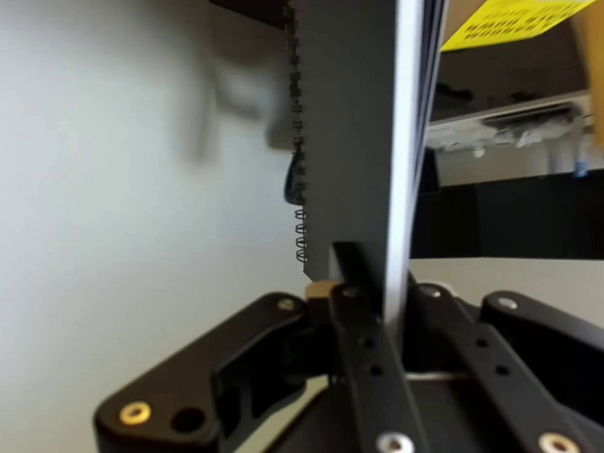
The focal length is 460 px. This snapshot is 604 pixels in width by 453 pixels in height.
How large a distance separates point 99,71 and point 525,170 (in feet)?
6.03

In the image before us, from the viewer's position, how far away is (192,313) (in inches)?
75.86

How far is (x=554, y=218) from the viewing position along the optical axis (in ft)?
6.57

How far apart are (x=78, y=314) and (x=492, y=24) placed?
5.119 feet

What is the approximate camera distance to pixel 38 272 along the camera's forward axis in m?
1.49

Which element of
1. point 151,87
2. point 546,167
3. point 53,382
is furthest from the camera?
point 546,167

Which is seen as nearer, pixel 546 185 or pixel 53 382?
pixel 53 382

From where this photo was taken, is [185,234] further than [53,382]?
Yes

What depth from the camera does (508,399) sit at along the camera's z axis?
0.08 metres

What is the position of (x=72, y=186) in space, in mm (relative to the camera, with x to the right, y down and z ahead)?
(-807, -141, 1591)

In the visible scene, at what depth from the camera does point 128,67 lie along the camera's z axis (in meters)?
1.76

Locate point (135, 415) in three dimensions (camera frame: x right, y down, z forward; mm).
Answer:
(-30, 34, 81)

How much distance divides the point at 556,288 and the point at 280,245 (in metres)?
1.30

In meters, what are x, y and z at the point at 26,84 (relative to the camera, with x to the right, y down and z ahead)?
(-0.913, -0.471, 1.494)

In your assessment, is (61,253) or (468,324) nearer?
(468,324)

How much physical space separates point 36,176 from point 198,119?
72.7 centimetres

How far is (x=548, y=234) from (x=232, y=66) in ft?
5.20

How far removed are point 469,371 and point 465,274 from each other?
2460 millimetres

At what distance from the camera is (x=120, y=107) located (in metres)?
1.73

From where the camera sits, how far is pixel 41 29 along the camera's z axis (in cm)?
154.0

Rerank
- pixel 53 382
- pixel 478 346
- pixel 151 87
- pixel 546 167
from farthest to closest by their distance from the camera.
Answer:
pixel 546 167 → pixel 151 87 → pixel 53 382 → pixel 478 346

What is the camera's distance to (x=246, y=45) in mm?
2187

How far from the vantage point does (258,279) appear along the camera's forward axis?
223.3 cm
